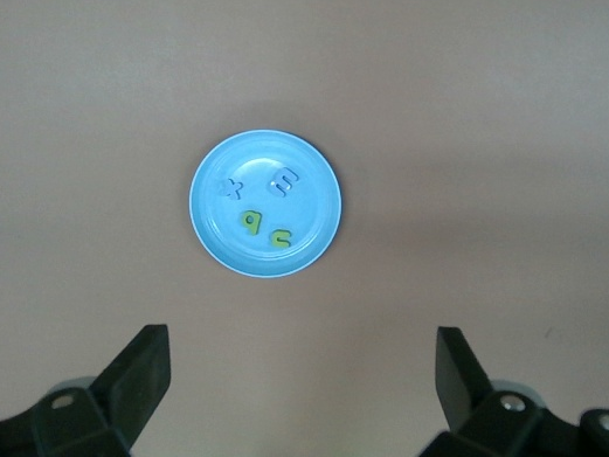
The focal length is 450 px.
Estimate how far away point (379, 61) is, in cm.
59.9
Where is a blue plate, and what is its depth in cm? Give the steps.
Position in the image: (310, 194)
Edge pixels: (189, 203), (341, 203)
Size in the image = 341 − 189 = 152 px
Real size ≈ 20.0 cm
Depth = focal length × real size ÷ size in the image = 450 × 20.0 ÷ 152 = 59.2 cm
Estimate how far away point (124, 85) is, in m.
0.592
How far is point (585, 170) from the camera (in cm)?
63.2
